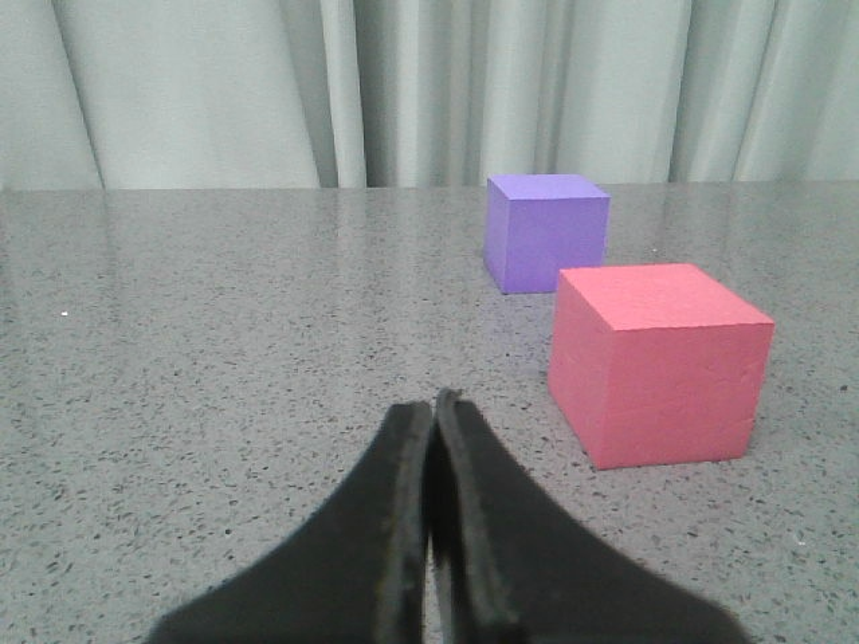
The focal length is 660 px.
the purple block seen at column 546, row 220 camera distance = 384 mm.
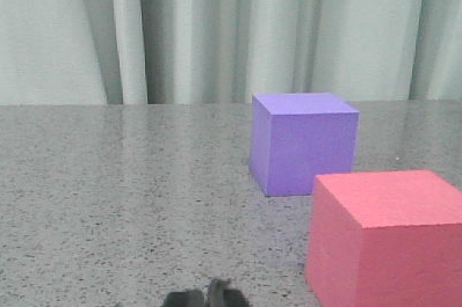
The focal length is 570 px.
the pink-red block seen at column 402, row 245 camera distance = 229 mm.
